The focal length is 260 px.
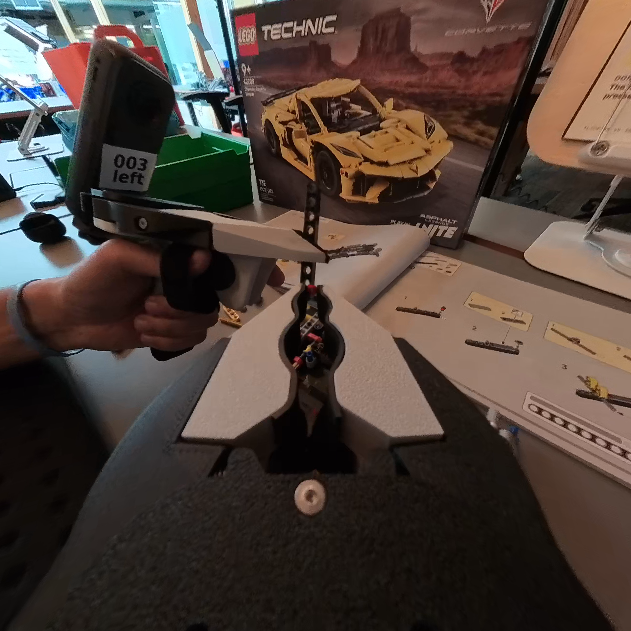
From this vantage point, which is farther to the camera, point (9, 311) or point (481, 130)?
point (481, 130)

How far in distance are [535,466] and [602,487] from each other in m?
0.037

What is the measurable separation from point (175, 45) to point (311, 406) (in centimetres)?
632.2

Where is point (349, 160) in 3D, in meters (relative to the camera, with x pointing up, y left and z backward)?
(0.227, -0.050, -0.389)

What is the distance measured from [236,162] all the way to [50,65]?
1.297m

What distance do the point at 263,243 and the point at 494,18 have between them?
1.029 feet

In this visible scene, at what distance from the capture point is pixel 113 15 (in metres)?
4.171

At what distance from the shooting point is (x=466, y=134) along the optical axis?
0.298 m

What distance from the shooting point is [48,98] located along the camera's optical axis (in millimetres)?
2286

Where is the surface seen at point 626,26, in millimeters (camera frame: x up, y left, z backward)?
(254, -273, -232)

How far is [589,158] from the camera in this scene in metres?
0.250

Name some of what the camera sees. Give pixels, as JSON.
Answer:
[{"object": "small red pin", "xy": [311, 290]}]

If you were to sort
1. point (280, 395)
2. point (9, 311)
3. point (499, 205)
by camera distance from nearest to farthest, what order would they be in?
point (280, 395) < point (9, 311) < point (499, 205)

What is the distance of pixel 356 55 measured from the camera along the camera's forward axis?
315 millimetres

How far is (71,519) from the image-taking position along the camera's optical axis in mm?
155

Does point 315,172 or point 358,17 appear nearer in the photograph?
point 358,17

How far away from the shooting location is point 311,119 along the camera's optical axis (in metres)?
0.386

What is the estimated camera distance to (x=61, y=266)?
0.402m
